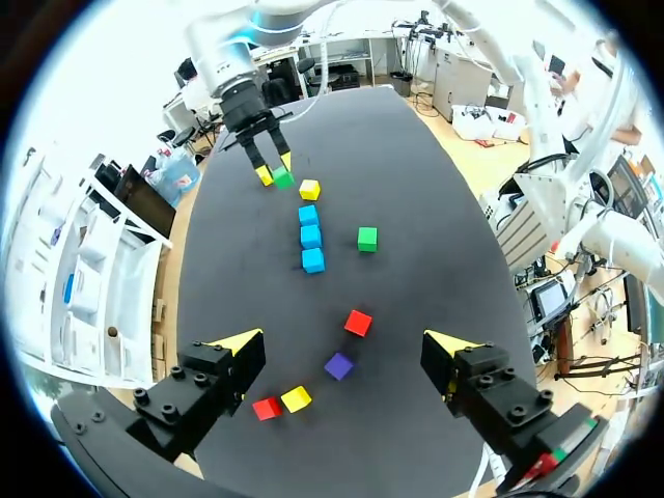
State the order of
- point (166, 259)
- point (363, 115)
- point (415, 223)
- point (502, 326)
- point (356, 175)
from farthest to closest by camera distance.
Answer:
1. point (166, 259)
2. point (363, 115)
3. point (356, 175)
4. point (415, 223)
5. point (502, 326)

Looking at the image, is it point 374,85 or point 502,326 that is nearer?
point 502,326

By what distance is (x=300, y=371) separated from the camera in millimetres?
302

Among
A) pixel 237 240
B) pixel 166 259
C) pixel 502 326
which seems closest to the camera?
pixel 502 326

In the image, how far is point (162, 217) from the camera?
4.649 ft

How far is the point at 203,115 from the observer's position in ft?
4.75

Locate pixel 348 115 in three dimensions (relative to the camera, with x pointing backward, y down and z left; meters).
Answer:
(-0.572, -0.423, -0.018)

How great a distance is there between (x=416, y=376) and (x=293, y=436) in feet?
0.72

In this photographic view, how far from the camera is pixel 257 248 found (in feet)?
1.34

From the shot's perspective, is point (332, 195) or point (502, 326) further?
point (332, 195)

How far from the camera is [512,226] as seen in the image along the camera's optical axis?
0.58 meters

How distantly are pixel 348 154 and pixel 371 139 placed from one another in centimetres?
8.4

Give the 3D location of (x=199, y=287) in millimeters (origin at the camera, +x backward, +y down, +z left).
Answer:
(-387, 71, 300)

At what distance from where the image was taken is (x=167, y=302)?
122.2cm

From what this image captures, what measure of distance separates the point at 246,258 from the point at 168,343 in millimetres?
1394

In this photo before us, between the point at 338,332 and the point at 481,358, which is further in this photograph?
the point at 338,332

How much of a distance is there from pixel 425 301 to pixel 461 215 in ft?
0.63

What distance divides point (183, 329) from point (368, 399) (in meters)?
0.39

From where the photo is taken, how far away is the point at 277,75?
5.617 ft

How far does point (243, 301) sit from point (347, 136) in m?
0.47

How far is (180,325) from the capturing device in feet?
1.16

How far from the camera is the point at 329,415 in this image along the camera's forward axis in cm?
26.7

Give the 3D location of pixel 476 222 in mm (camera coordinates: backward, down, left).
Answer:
(-372, -63, -266)
